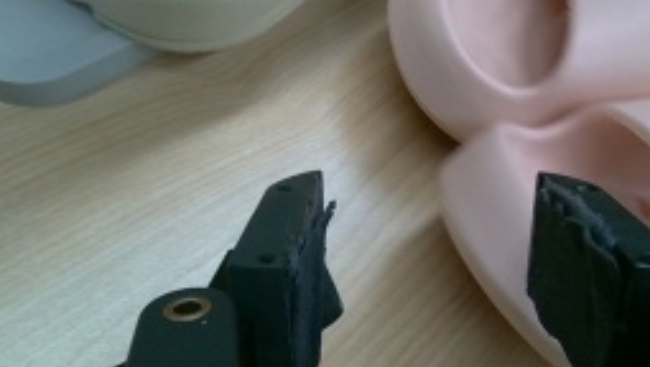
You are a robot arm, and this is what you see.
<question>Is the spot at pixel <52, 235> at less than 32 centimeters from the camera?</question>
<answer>Yes</answer>
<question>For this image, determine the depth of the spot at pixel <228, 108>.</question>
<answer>About 20.9 centimeters</answer>
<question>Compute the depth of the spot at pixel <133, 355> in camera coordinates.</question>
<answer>About 6.6 centimeters</answer>
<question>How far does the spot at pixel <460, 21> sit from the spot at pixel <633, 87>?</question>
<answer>About 6.6 centimeters</answer>
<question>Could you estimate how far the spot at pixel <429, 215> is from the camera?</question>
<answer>About 20.8 centimeters</answer>
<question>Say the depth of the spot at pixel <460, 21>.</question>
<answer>About 20.7 centimeters</answer>
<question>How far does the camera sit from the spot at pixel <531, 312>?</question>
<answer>About 15.5 centimeters</answer>
